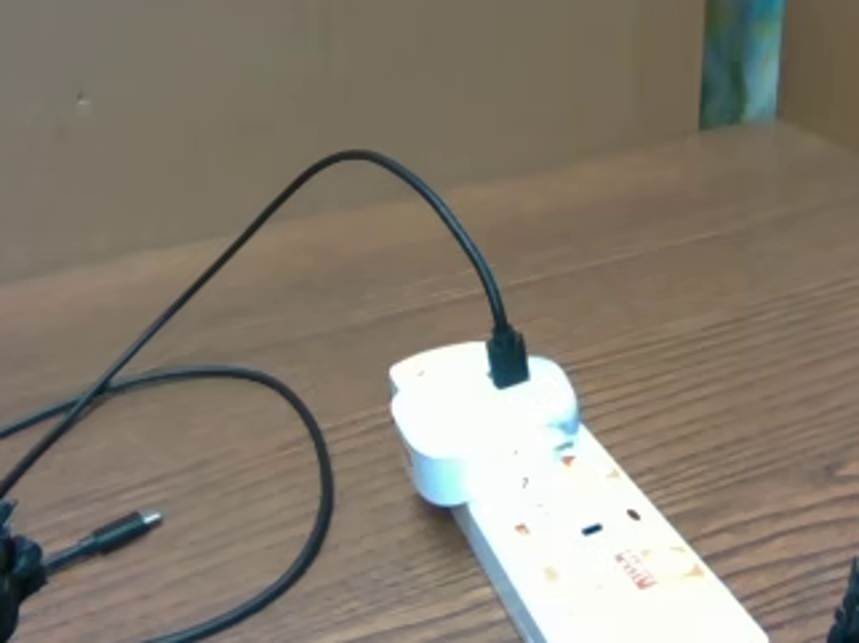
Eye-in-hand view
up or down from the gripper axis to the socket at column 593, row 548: down
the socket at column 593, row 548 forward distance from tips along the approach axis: 15.6 centimetres
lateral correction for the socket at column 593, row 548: right 5.3 centimetres
